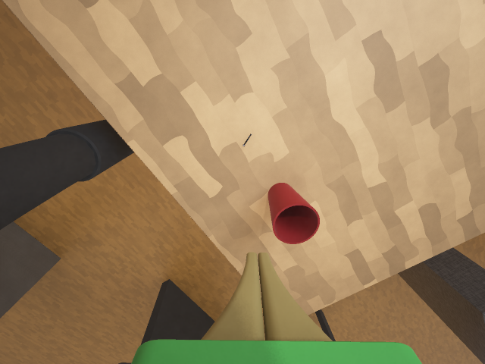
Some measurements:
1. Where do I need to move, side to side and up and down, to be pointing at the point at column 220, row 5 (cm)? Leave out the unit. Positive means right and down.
-3.9, -20.0
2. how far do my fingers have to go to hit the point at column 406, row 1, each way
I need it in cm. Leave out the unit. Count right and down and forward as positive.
23.2, -21.0, 29.4
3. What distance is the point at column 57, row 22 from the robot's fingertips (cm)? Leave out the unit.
41.4
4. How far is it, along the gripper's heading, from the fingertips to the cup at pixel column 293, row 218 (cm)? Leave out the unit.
23.3
